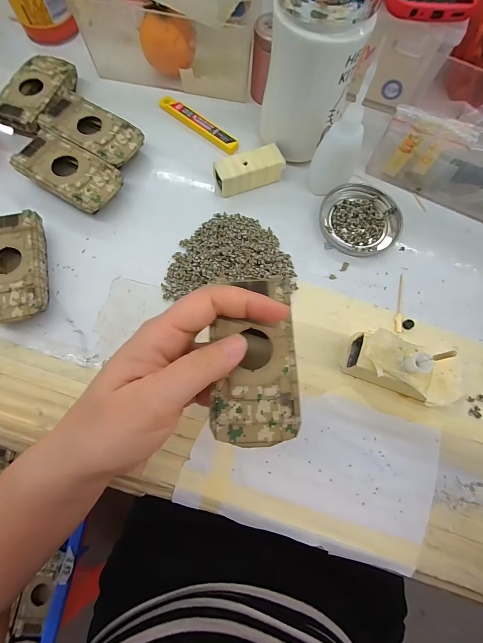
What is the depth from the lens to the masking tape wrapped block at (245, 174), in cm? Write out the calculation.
Edge pixels: (215, 180), (284, 159)
Real size parallel to the image plane ≈ 7.3 cm
Size in pixels = √((284 − 215)² + (180 − 159)²) = 72 px
Focal length ≈ 310 px
Depth = focal length × real size / size in pixels = 310 × 7.3 / 72 = 31.4 cm
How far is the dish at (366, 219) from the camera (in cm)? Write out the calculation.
Edge pixels: (319, 219), (402, 219)
Real size parallel to the image plane ≈ 8.3 cm
Size in pixels = 402 − 319 = 83 px
Depth = focal length × real size / size in pixels = 310 × 8.3 / 83 = 31.0 cm
